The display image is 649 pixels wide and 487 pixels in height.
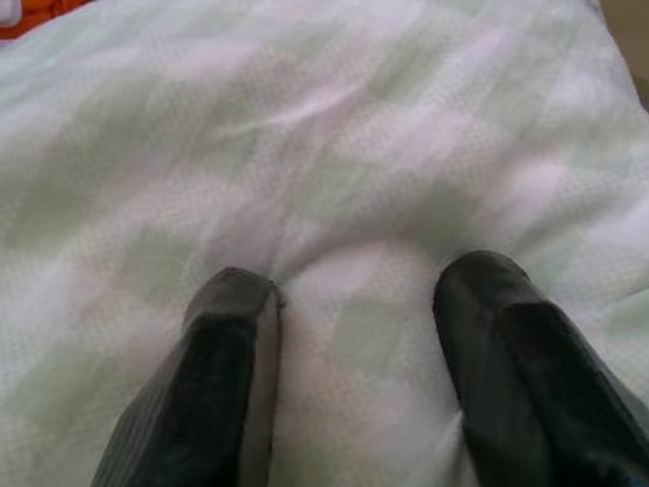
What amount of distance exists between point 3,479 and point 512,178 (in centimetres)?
9.6

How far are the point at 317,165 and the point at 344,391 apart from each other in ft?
0.127

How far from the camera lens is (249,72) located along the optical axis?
103 mm

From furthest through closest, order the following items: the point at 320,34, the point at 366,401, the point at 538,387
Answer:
the point at 320,34 > the point at 366,401 > the point at 538,387

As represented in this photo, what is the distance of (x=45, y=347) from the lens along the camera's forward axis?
8.2cm

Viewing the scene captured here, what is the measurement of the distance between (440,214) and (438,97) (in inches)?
0.93

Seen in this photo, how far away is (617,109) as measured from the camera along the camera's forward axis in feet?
0.358

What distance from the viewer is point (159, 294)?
0.092 meters

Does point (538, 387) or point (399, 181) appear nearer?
point (538, 387)

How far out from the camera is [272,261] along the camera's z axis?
0.311 ft

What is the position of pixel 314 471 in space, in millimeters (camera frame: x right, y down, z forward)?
(-1, 33, 79)

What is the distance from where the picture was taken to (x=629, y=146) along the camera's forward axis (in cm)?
10.7

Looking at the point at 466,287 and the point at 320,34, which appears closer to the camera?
the point at 466,287

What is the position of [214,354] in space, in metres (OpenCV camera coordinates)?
(-0.014, 0.014, 0.070)

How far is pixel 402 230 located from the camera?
0.317ft

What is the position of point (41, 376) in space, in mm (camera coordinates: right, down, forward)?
(-42, 20, 80)

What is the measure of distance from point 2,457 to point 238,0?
93 millimetres

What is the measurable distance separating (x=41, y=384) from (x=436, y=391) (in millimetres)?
60

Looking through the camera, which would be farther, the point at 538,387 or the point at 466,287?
the point at 466,287

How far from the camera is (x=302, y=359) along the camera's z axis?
8.8cm

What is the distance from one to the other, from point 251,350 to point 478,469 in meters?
0.036

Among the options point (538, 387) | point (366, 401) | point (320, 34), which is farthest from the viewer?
point (320, 34)

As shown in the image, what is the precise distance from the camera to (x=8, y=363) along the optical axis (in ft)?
0.264
